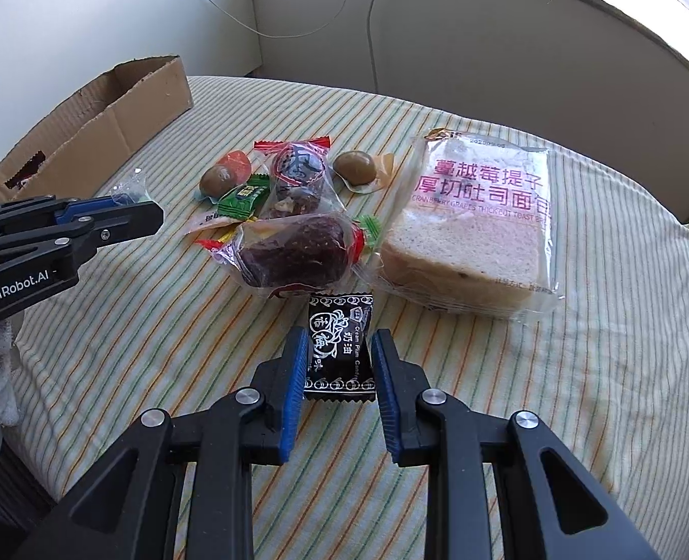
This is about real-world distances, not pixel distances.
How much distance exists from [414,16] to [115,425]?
673 mm

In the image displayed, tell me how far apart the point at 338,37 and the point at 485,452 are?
692 millimetres

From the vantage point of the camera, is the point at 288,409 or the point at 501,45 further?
the point at 501,45

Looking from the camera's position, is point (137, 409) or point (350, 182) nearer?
point (137, 409)

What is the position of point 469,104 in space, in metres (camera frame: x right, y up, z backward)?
(0.251, 0.343, -0.512)

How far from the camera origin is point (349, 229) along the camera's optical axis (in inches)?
5.17

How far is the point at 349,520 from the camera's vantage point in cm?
10.2

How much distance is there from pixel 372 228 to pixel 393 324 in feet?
0.194

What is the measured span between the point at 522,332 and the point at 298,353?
117 millimetres

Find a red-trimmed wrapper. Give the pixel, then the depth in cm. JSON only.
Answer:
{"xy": [295, 179], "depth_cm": 16.8}

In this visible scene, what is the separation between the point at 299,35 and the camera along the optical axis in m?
0.523

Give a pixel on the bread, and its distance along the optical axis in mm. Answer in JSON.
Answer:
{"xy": [466, 247], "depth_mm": 136}

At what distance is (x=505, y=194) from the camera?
0.142 m

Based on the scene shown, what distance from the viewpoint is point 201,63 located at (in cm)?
46.4

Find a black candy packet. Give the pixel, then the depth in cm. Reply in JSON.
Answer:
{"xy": [340, 343], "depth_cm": 12.0}

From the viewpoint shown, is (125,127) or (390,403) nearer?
(390,403)

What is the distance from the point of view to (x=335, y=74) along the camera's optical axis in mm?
576

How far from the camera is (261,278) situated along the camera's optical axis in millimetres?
131

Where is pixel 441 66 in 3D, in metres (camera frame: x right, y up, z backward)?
(0.189, 0.401, -0.473)

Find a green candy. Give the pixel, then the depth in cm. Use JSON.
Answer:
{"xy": [243, 199], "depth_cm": 18.4}

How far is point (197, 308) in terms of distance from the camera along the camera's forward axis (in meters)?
0.155
